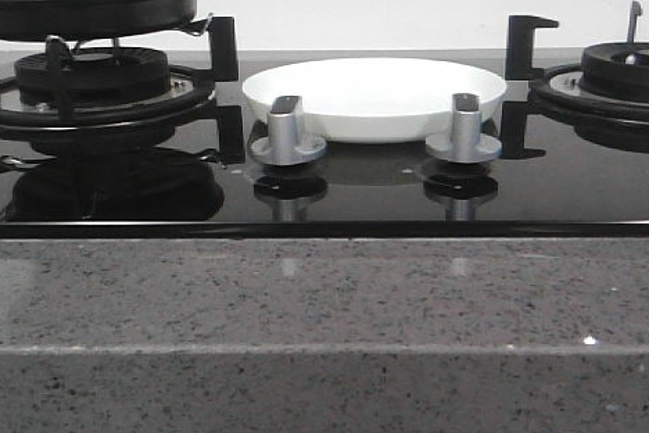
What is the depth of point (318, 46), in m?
0.79
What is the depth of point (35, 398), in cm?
24.2
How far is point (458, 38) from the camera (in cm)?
77.8
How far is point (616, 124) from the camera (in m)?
0.46
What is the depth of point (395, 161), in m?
0.41
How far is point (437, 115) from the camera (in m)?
0.40
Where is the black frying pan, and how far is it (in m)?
(110, 9), 0.432 m
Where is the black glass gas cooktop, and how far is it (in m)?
(289, 185), 0.360 m
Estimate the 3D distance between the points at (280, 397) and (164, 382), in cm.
4.1
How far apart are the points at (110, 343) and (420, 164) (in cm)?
23.1
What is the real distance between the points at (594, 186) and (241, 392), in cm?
69.7
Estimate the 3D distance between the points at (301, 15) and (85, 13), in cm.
37.9
